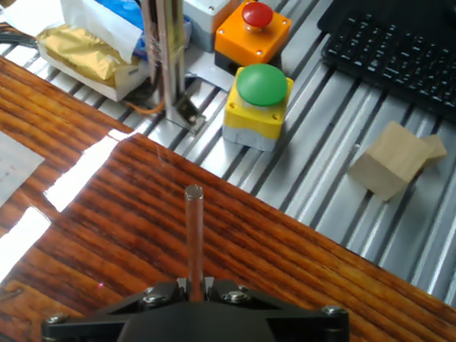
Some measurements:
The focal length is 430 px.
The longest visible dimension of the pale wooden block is 8 centimeters.
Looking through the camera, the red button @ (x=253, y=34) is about 56 centimeters away.
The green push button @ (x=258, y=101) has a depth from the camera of 49 centimeters.
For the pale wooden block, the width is 6 centimeters.
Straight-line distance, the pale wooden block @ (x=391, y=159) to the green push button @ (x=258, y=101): 17 centimeters.
